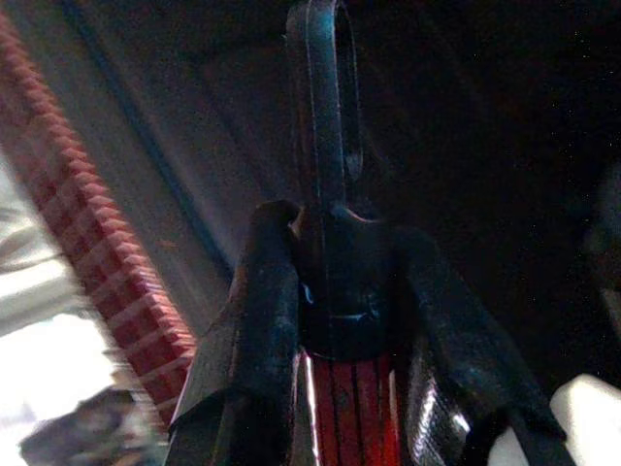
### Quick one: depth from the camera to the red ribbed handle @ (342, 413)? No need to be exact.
about 3in

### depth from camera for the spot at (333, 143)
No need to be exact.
about 3in

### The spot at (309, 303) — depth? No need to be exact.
about 3in

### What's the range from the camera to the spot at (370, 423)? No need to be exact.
about 3in

